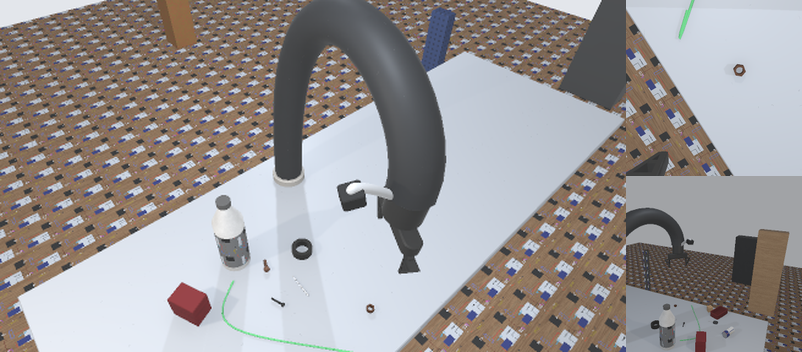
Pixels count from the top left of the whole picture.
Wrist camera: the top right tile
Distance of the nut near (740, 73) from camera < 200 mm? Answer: no
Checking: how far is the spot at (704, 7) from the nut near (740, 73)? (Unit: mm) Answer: around 109 mm
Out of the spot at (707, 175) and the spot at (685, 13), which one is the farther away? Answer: the spot at (707, 175)
